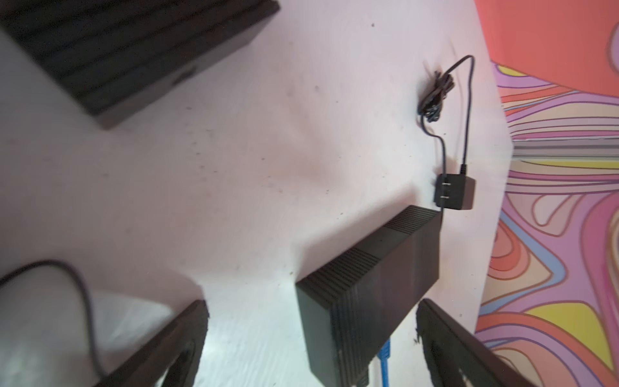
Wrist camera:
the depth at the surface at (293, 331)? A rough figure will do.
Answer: Maybe 5 inches.
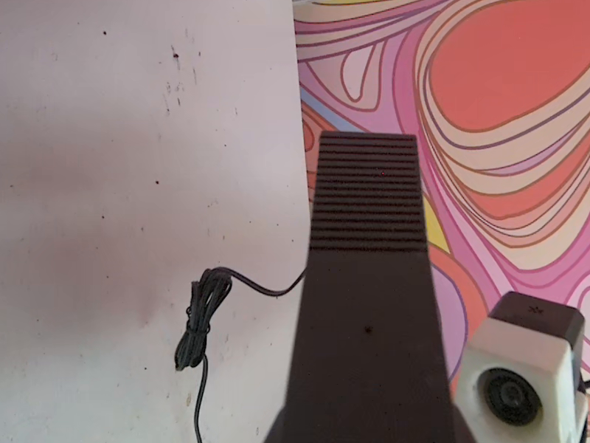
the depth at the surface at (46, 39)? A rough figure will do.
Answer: Maybe 10 inches.
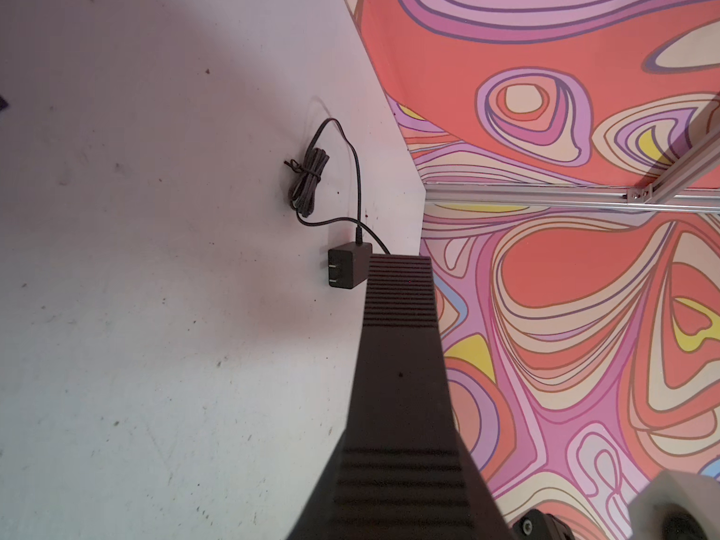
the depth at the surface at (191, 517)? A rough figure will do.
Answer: Maybe 8 inches.
